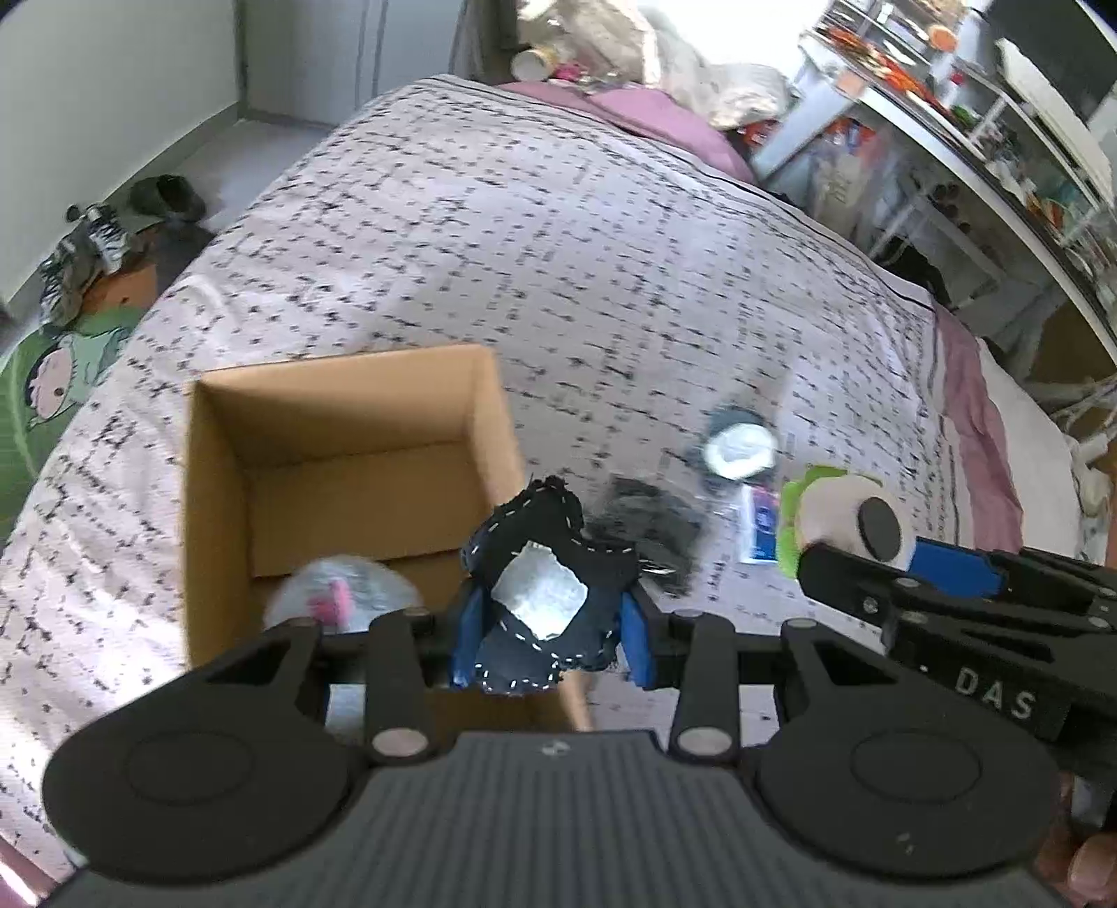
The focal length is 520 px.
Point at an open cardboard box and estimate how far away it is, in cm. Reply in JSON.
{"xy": [336, 448], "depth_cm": 29.2}
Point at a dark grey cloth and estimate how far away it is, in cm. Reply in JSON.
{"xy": [650, 521], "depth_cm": 30.1}
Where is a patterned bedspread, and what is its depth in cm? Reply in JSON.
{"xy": [559, 245], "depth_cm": 43.9}
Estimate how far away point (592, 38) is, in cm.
64.5
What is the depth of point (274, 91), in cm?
106.5
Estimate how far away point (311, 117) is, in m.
1.133
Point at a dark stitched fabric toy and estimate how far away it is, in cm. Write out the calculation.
Position in the image: (549, 552)
Endpoints: (542, 479), (561, 670)
Size in the image = sqrt((561 - 542)^2 + (670 - 479)^2) = 192 px
Real size: about 5.6 cm
Distance from the camera = focal length * real size / size in the image = 520 * 5.6 / 192 = 15.2 cm
